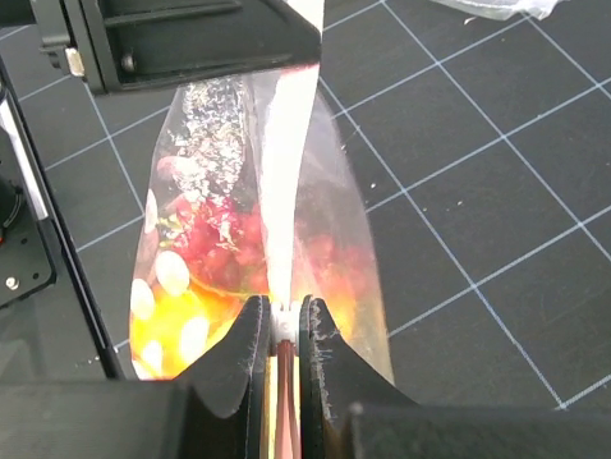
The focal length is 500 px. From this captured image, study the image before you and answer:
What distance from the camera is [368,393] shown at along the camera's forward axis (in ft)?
0.25

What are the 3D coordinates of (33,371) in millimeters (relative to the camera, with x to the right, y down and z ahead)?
(-229, 120, 411)

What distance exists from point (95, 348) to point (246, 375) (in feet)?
1.25

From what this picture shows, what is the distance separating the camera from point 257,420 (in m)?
0.08

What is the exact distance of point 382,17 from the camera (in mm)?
538

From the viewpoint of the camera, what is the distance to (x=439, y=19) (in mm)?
529

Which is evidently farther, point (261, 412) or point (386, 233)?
point (386, 233)

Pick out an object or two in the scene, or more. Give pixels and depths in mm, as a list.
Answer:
- zipper [290, 197]: 163 mm

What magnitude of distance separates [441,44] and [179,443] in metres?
0.54

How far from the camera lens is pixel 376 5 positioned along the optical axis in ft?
1.79

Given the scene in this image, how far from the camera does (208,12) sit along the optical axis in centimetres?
18.3

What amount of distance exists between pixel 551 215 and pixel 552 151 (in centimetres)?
6.5

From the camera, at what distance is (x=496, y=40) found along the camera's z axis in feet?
1.68

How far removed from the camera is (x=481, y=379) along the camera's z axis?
38.1 centimetres

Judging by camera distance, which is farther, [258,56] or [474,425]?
[258,56]

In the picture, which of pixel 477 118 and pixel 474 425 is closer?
pixel 474 425

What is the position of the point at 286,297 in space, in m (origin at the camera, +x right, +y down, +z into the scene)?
(-0.005, 0.019, 0.142)

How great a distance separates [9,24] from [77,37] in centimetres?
5.0
